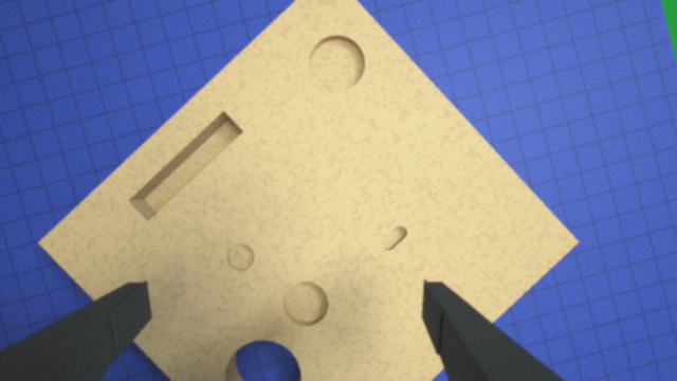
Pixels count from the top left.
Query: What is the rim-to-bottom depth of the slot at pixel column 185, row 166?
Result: 1.5 cm
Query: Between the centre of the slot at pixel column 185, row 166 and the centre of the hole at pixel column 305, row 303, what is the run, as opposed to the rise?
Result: 8.9 cm
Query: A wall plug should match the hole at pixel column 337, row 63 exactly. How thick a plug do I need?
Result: 2.7 cm
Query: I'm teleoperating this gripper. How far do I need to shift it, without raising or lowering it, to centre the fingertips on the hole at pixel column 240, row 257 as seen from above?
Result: 3.1 cm
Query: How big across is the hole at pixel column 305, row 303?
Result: 2.2 cm
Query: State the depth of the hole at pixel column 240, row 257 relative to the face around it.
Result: 0.3 cm
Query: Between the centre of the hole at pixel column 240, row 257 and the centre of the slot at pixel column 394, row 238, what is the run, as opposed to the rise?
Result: 7.6 cm
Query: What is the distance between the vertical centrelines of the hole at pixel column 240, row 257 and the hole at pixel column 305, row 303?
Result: 3.9 cm
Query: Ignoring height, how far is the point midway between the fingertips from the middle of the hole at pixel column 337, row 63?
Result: 9.5 cm
